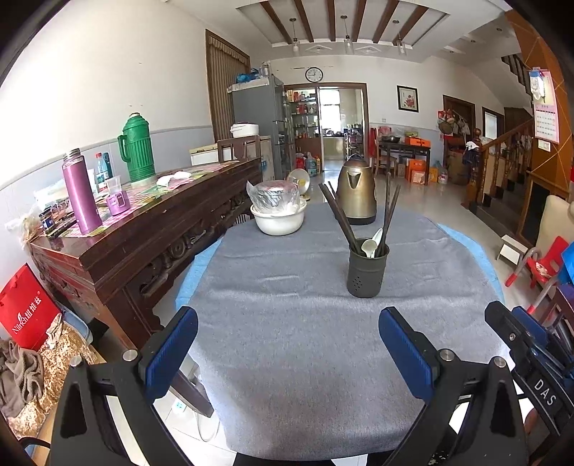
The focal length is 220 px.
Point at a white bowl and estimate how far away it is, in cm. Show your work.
Location: (272, 225)
Endpoints: (255, 221), (303, 218)
Apparent size = sqrt((303 - 255)^2 + (221 - 218)^2) = 48 px
Real size ≈ 14.9 cm
Depth = focal length * real size / apparent size = 220 * 14.9 / 48 = 68.3 cm
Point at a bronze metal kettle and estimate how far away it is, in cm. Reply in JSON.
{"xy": [355, 188], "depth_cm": 67.2}
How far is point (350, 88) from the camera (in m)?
3.474
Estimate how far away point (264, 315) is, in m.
0.403
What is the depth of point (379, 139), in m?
3.616
